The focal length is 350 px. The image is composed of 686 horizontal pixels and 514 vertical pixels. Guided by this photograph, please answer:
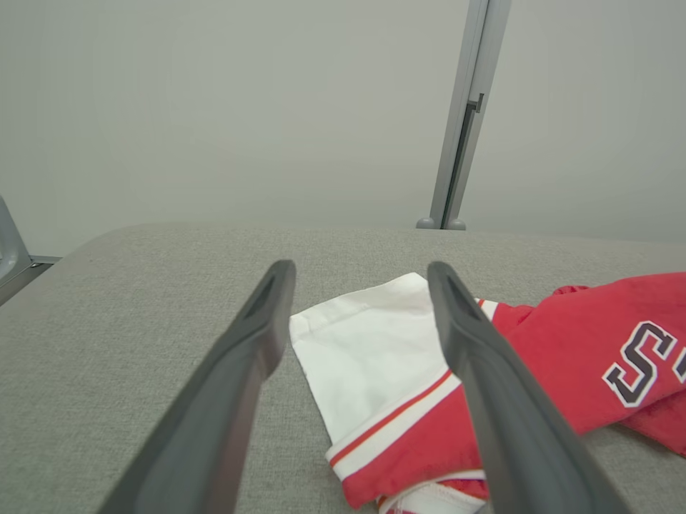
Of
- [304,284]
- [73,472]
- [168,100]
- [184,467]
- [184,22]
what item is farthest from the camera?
[168,100]

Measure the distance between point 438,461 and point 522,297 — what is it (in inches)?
8.07

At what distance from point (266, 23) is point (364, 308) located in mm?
561

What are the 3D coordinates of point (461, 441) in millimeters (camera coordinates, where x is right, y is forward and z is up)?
(61, 178, -96)

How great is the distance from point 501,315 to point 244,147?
0.617 meters

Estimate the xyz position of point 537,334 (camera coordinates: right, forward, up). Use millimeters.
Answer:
(131, 228, -53)

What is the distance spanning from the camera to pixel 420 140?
0.676 meters

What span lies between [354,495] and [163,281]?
271 mm

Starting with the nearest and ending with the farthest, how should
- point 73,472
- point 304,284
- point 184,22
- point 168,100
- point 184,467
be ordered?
point 184,467 → point 73,472 → point 304,284 → point 184,22 → point 168,100

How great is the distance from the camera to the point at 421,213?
76.5cm

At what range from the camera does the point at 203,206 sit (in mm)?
789

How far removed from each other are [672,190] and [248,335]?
96.5 cm

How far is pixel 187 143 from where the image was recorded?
0.714m

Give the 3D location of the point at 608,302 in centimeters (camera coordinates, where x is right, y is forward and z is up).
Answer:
(18.8, 23.2, -3.3)

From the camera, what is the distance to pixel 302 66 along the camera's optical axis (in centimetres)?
62.1

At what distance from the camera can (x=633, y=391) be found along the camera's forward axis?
18.6 cm

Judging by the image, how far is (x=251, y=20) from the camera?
58.8 cm

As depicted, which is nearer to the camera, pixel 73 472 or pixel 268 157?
pixel 73 472

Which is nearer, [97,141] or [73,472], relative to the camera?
[73,472]

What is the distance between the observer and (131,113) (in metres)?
0.687

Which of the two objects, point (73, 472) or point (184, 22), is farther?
point (184, 22)

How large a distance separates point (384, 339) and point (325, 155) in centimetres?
52.7

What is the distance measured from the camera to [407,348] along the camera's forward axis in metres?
0.249
